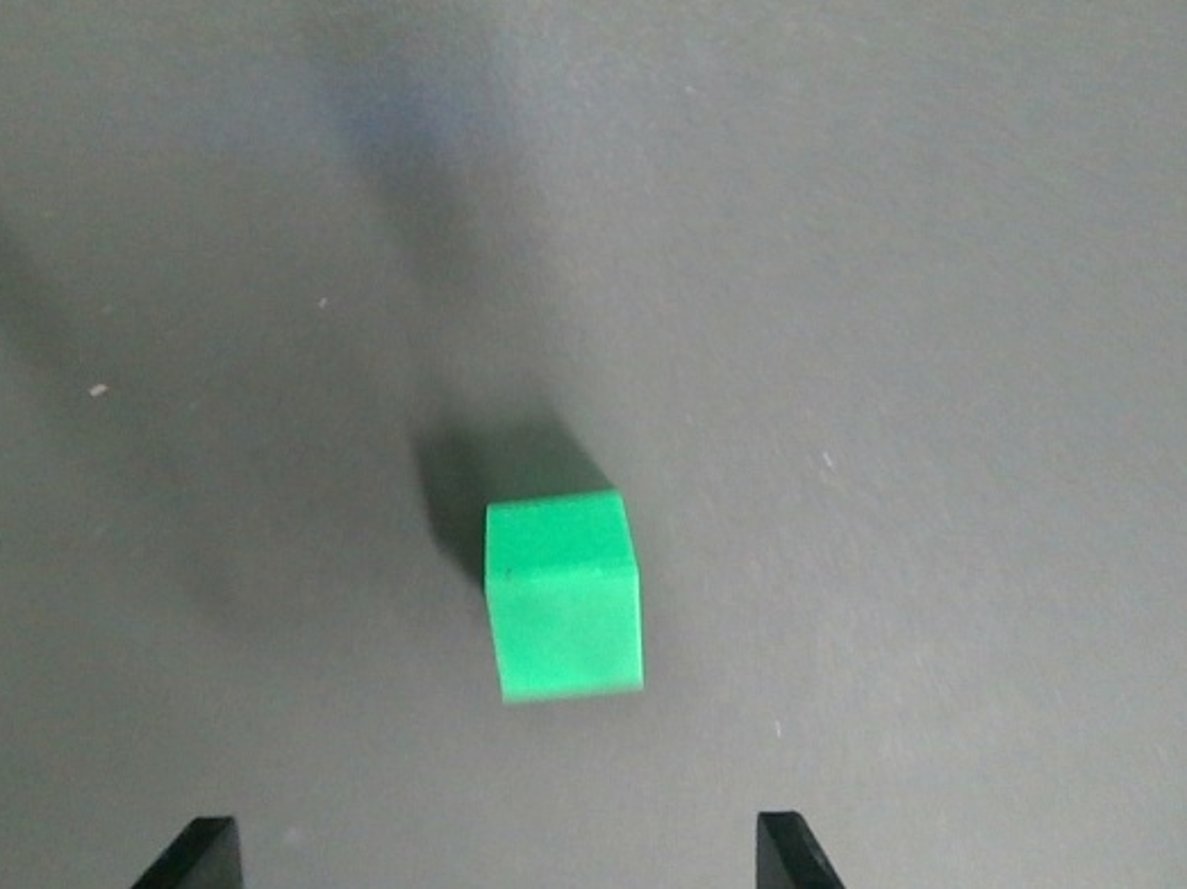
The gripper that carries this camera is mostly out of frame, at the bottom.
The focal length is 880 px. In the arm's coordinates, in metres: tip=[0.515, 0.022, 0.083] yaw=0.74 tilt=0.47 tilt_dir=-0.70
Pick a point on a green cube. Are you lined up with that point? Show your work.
Green cube: pixel (562, 580)
Spot straight below the gripper: (498, 663)
Error right in the picture ≈ 0.016 m
Error up in the picture ≈ 0.023 m
Picture right, in the arm's axes = (cos(yaw), sin(yaw)) = (cos(0.74), sin(0.74)) = (0.738, 0.674)
Picture up, in the arm's axes = (-sin(yaw), cos(yaw)) = (-0.674, 0.738)
Move = error right × picture right + error up × picture up = 0.016 × (0.738, 0.674) + 0.023 × (-0.674, 0.738) = (-0.004, 0.028) m
Target = tip + move = (0.515, 0.022) + (-0.004, 0.028) = (0.511, 0.050) m
Length of the move = √((-0.004)² + 0.028²) = 0.028 m
Lined up (within 0.02 m)? 0.028 ≥ 0.02, so no
